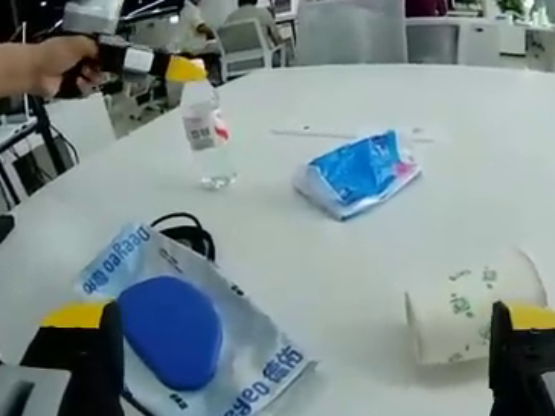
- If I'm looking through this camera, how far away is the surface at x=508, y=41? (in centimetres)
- 325.7 centimetres or so.
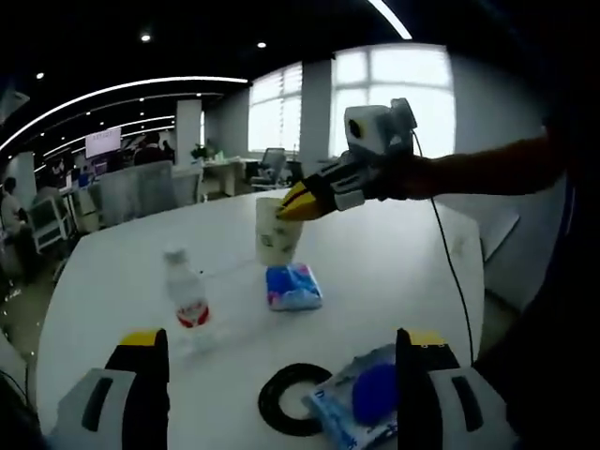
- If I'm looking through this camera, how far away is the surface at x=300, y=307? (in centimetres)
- 35.9 centimetres or so.
